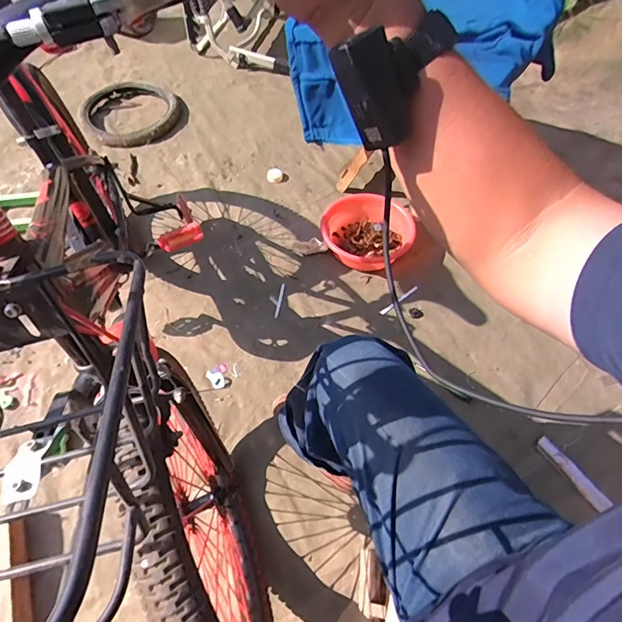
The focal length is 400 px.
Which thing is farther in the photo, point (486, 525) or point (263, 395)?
point (263, 395)

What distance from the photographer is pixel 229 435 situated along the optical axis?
91.9cm

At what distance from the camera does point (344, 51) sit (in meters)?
0.232

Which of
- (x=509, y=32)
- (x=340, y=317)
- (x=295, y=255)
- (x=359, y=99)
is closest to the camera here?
(x=359, y=99)

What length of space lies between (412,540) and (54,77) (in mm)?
2162

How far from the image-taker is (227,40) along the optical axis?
1750 millimetres

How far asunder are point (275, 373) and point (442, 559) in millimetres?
663

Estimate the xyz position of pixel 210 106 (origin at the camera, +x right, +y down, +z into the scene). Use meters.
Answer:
(-0.414, -0.843, 1.660)

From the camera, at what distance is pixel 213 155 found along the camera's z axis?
1.508 meters

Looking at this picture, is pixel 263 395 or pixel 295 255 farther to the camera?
pixel 295 255

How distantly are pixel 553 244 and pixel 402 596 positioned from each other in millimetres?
408

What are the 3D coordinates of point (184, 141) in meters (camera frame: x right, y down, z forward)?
(-0.475, -0.637, 1.514)

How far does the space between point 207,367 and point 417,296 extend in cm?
64.5

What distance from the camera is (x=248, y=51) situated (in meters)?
1.711

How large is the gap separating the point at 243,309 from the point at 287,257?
0.219 meters

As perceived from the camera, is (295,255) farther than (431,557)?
Yes

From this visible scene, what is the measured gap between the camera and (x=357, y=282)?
1.147 meters

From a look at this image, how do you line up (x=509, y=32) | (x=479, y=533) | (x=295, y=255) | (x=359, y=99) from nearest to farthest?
(x=359, y=99) < (x=479, y=533) < (x=509, y=32) < (x=295, y=255)

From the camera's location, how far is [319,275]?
1.150 meters

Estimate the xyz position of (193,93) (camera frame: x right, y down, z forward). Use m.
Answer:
(-0.501, -0.927, 1.717)

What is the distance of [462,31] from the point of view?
846 millimetres

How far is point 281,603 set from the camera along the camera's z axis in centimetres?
76.7

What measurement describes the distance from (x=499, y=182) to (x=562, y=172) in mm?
41
